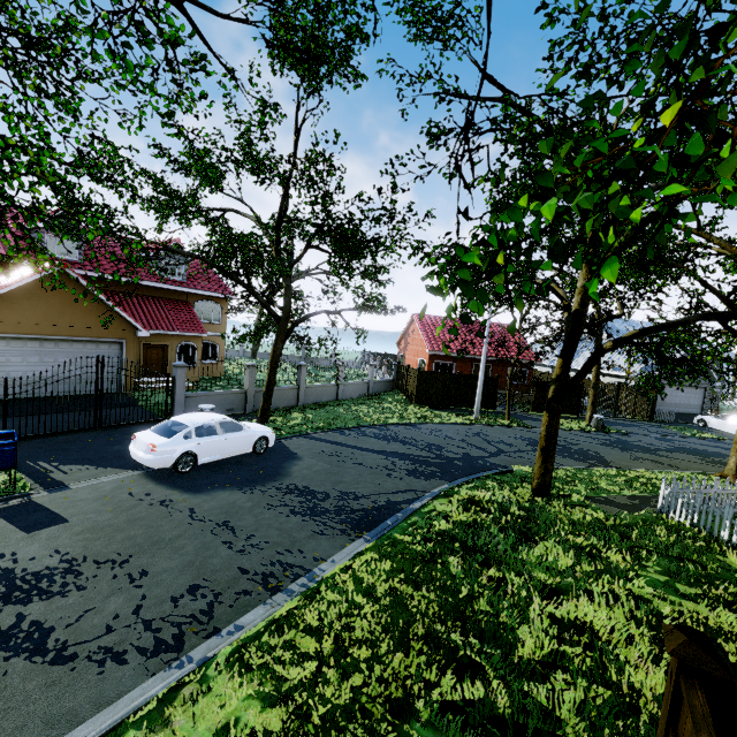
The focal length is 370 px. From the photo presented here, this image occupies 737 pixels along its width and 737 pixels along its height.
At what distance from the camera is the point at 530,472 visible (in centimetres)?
1398

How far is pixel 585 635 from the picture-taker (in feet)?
19.2

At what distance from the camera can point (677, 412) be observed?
104 feet

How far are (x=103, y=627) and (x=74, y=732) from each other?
4.92 ft

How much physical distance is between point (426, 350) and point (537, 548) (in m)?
23.8

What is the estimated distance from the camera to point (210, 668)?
191 inches

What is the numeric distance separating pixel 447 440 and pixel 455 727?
13539 millimetres

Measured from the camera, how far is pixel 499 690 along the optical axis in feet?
15.3

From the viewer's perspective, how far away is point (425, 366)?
31.8 m

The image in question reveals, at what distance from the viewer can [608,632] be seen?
6000mm

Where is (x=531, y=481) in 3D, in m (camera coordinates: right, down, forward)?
(5.65, 3.93, 12.78)

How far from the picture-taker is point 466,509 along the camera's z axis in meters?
10.2

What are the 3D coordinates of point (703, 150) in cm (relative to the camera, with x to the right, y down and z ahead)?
(159, -104, 175)

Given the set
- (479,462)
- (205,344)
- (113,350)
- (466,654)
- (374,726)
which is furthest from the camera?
(205,344)

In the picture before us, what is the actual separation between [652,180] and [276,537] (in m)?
8.40

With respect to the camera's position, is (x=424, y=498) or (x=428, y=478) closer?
(x=424, y=498)

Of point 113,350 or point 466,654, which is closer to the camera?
point 466,654

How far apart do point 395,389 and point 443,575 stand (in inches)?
916

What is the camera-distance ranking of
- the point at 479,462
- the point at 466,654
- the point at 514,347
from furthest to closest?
the point at 514,347, the point at 479,462, the point at 466,654

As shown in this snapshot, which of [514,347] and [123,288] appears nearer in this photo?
[123,288]

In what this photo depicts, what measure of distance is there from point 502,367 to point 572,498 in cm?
2209

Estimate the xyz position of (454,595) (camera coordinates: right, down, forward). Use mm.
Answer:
(1528, 4050, 6562)

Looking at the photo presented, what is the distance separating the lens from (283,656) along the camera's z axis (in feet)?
16.7
